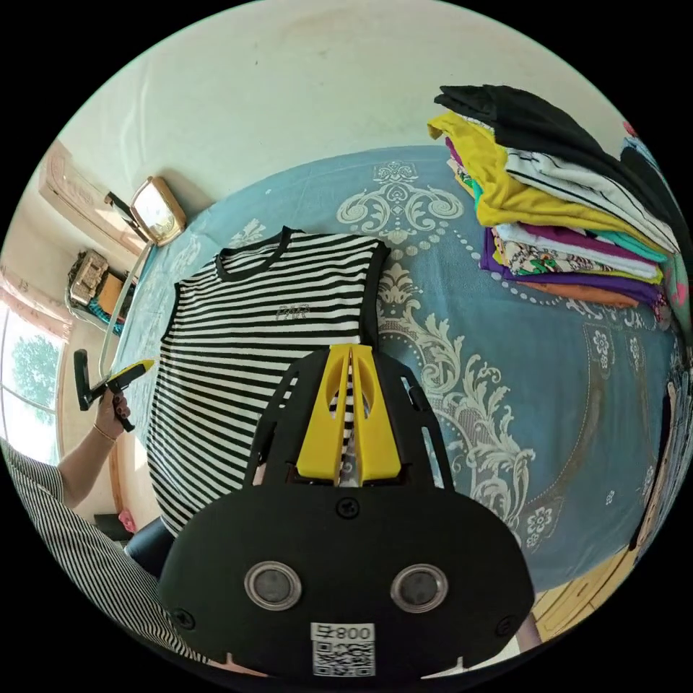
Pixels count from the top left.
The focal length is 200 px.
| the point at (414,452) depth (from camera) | 63 millimetres |
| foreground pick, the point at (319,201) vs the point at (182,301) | The point at (319,201) |
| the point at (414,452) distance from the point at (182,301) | 591 millimetres |
